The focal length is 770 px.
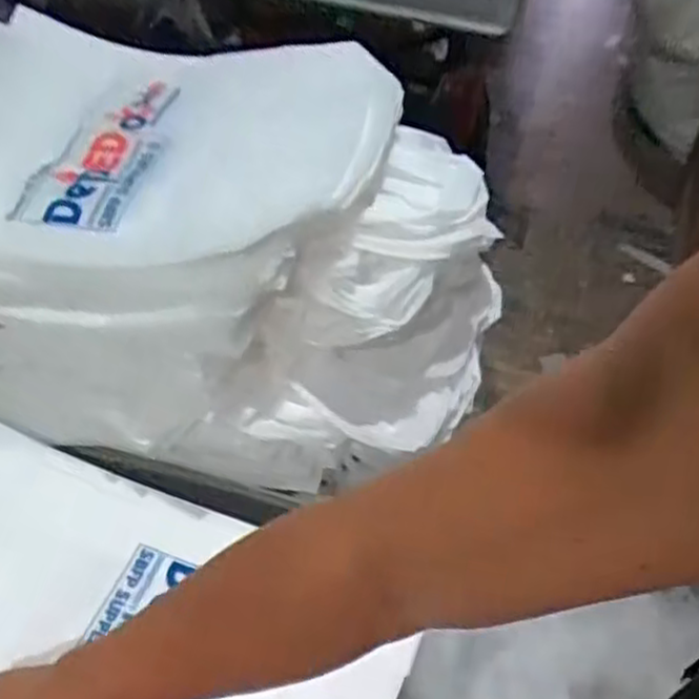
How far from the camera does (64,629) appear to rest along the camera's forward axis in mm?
601

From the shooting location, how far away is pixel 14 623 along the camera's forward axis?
592 mm

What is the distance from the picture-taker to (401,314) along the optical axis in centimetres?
62.8

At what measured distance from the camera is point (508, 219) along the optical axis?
2415 mm

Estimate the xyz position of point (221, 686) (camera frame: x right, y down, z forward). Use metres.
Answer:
(-0.071, 0.186, 0.406)

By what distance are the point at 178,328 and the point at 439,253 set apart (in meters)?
0.222

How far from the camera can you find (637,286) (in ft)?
7.386

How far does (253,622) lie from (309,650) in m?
0.034

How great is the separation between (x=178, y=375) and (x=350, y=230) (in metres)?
0.187

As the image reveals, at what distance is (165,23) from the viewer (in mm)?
1460

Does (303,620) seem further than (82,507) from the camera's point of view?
No

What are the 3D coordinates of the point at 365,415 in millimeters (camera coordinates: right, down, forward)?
(14, 58, 659)

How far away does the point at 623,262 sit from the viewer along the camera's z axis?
7.445 ft

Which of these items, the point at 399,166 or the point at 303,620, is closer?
the point at 303,620

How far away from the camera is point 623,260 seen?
90.74 inches

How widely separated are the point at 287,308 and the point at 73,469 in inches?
9.41

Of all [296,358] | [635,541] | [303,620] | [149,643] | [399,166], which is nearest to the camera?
[635,541]

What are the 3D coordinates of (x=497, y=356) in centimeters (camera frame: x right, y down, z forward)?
(38.2, 2.4, 198.9)

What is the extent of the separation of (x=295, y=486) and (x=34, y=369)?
0.250 meters

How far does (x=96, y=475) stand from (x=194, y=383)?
0.154 meters

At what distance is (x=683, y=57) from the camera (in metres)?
2.580

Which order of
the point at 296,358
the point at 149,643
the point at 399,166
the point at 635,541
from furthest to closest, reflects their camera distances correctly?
the point at 399,166, the point at 296,358, the point at 149,643, the point at 635,541

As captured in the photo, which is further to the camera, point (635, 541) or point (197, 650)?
point (197, 650)
